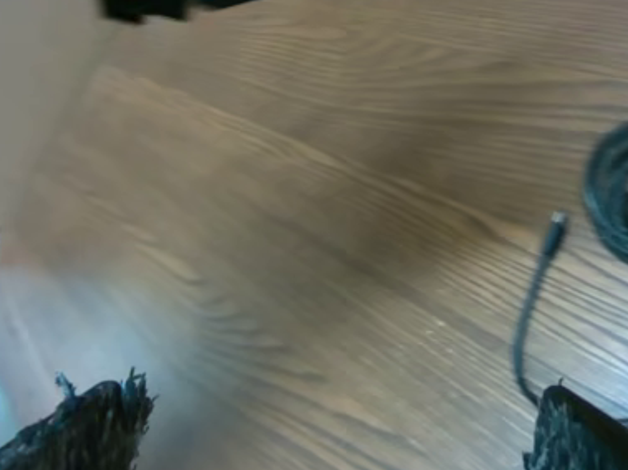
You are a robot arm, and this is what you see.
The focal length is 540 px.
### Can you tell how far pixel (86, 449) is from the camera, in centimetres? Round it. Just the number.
8

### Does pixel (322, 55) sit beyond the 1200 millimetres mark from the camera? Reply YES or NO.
NO

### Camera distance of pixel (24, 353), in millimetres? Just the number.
685

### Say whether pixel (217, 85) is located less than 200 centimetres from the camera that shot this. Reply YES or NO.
YES

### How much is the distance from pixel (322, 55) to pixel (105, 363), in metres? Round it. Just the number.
0.39

